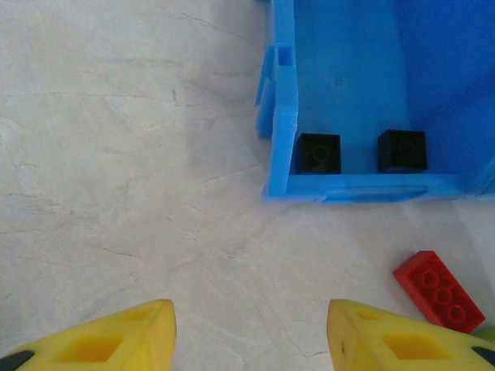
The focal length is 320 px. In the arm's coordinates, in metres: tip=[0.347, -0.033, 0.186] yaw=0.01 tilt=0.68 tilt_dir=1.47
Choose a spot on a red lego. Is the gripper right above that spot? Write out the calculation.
Red lego: pixel (424, 277)
Spot straight below the gripper: (231, 285)
Error right in the image ≈ 0.150 m
Error up in the image ≈ 0.005 m
Image right, in the arm's axes = (cos(yaw), sin(yaw)) = (cos(0.01), sin(0.01)) = (1.000, 0.010)
Image up, in the arm's axes = (-sin(yaw), cos(yaw)) = (-0.010, 1.000)
Move = error right · image right + error up · image up = 0.150 · (1.000, 0.010) + 0.005 · (-0.010, 1.000) = (0.150, 0.007) m
Target = tip + move = (0.347, -0.033) + (0.150, 0.007) = (0.497, -0.026) m
Length of the move = √(0.150² + 0.007²) = 0.150 m
Lined up (within 0.02 m)? 0.150 ≥ 0.02, so no
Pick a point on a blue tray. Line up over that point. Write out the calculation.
Blue tray: pixel (355, 69)
Spot straight below the gripper: (231, 285)
Error right in the image ≈ 0.112 m
Error up in the image ≈ 0.190 m
Image right, in the arm's axes = (cos(yaw), sin(yaw)) = (cos(0.01), sin(0.01)) = (1.000, 0.010)
Image up, in the arm's axes = (-sin(yaw), cos(yaw)) = (-0.010, 1.000)
Move = error right · image right + error up · image up = 0.112 · (1.000, 0.010) + 0.190 · (-0.010, 1.000) = (0.110, 0.191) m
Target = tip + move = (0.347, -0.033) + (0.110, 0.191) = (0.457, 0.158) m
Length of the move = √(0.110² + 0.191²) = 0.220 m
Already lined up (within 0.02 m)? 0.220 ≥ 0.02, so no
